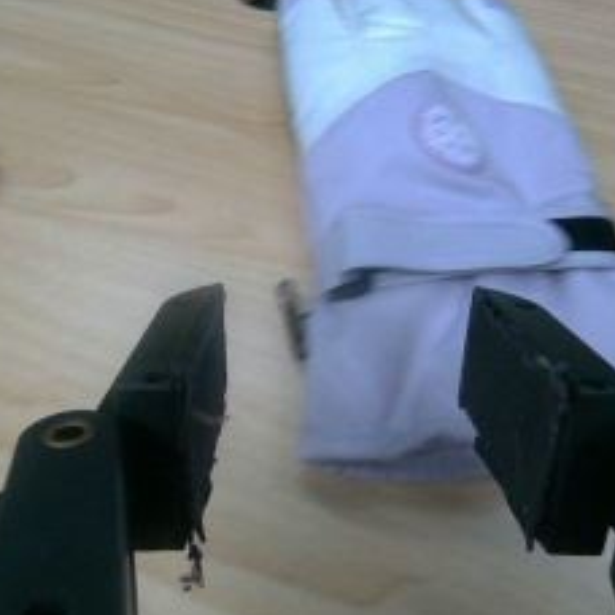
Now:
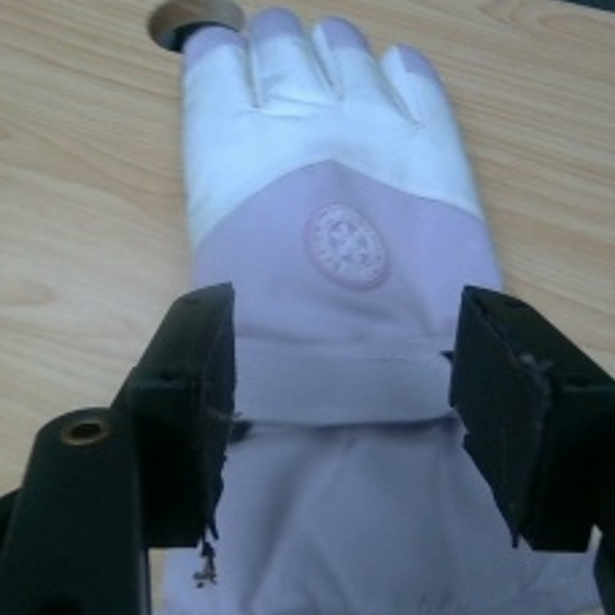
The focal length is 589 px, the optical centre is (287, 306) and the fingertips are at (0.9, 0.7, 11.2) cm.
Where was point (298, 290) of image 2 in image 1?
[409, 171]
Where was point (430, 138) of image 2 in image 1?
[513, 56]
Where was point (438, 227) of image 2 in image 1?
[527, 126]
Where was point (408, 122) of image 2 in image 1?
[492, 43]
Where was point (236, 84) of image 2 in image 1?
[332, 17]
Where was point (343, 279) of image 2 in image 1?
[449, 161]
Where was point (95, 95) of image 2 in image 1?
[192, 47]
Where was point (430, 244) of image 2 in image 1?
[522, 139]
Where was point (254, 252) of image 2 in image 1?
[366, 143]
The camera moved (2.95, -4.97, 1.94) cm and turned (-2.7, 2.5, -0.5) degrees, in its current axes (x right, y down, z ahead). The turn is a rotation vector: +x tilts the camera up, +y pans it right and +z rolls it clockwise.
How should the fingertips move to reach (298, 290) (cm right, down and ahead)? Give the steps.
Same point in image 1: (409, 171)
Lens distortion: small
With the camera's turn undone = (409, 171) rotated by (2.7, -2.5, 0.5) degrees = (385, 144)
Parallax in y = 144 − 290 = -146 px
Pixels from centre = 144 − 306 = -162 px
Depth = (focal length × move down − pixels from centre × move ahead) / parallax = (589 × (-4.97) − (-162) × 1.94) / (-146) = (-2927.33 − (-314.28)) / (-146) = -2613.05 / (-146) = 17.9 cm
Right of the camera = (x − centre x) × depth / focal length = (298 − 287) × 17.9 / 589 = 0.3 cm
Down from the camera = (y − centre y) × depth / focal length = (290 − 306) × 17.9 / 589 = -0.5 cm
Offset = (right, down, depth) − fingertips = (0.3, -0.5, 17.9) − (0.9, 0.7, 11.2) = (-0.6, -1.2, 6.7) cm
Between the fingers? no
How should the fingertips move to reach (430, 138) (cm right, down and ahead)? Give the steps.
Same point in image 1: (513, 56)
Lens distortion: small
With the camera's turn undone = (513, 56) rotated by (2.7, -2.5, 0.5) degrees = (491, 29)
Parallax in y = 29 − 138 = -109 px
Pixels from centre = 29 − 306 = -277 px
Depth = (focal length × move down − pixels from centre × move ahead) / parallax = (589 × (-4.97) − (-277) × 1.94) / (-109) = (-2927.33 − (-537.38)) / (-109) = -2389.95 / (-109) = 21.9 cm
Right of the camera = (x − centre x) × depth / focal length = (430 − 287) × 21.9 / 589 = 5.3 cm
Down from the camera = (y − centre y) × depth / focal length = (138 − 306) × 21.9 / 589 = -6.2 cm
Offset = (right, down, depth) − fingertips = (5.3, -6.2, 21.9) − (0.9, 0.7, 11.2) = (4.4, -6.9, 10.7) cm
Between the fingers? no
